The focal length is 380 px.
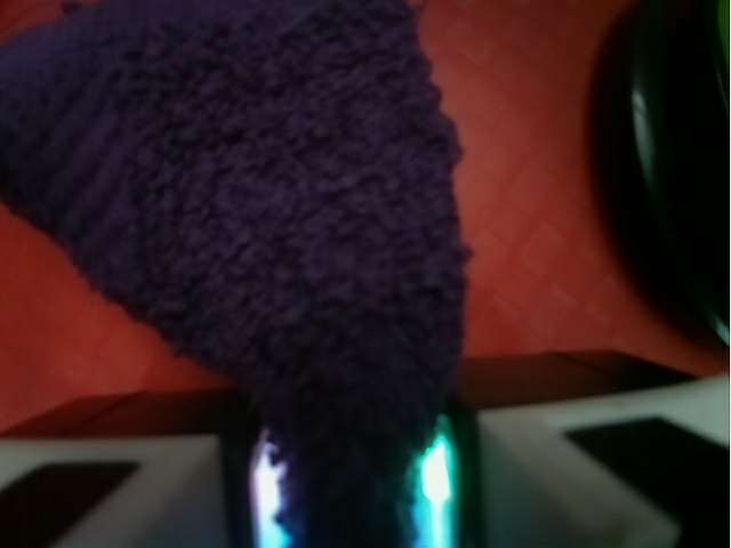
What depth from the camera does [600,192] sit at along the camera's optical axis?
6.8cm

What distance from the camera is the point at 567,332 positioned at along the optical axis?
0.067 metres

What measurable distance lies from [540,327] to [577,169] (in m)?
0.030

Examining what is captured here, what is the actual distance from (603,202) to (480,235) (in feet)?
0.085

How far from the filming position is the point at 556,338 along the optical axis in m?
0.067

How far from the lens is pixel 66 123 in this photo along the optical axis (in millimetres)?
55

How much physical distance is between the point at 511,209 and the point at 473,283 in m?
0.015

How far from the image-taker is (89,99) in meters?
0.055

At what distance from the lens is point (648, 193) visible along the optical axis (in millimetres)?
60

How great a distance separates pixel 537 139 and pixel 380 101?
0.031 meters

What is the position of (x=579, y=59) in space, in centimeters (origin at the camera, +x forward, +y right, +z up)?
(6.8, 4.5, 4.2)

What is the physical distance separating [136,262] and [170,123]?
0.022 metres

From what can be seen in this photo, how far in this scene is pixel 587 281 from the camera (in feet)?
0.222

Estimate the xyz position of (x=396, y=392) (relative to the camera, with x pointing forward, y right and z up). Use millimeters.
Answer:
(55, 7, -17)

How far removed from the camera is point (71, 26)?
0.054 meters

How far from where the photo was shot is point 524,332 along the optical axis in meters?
0.066

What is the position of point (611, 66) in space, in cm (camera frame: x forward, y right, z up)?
(6.8, 5.2, 4.2)
